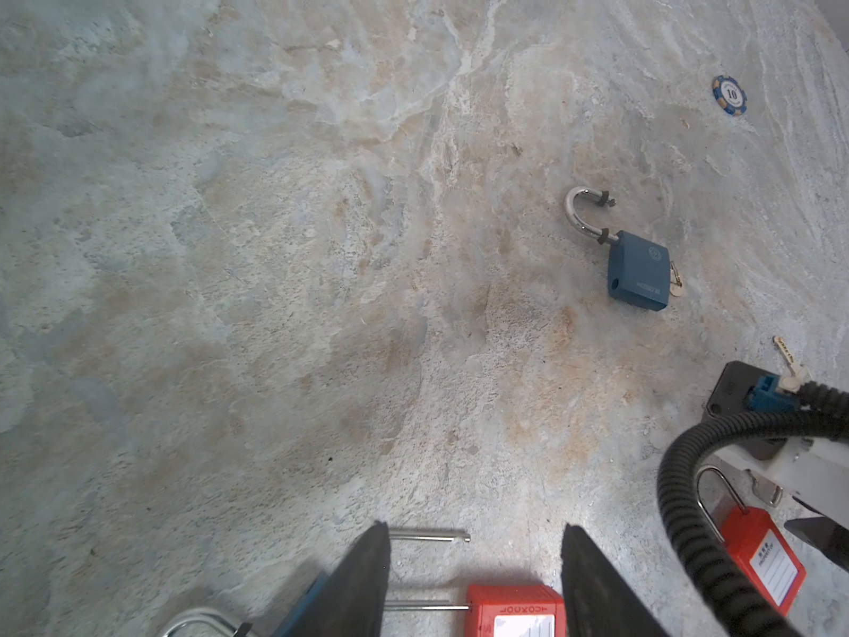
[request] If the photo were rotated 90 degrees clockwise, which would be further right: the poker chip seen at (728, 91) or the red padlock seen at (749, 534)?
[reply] the poker chip
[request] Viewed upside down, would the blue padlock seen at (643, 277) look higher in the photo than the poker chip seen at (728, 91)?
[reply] yes
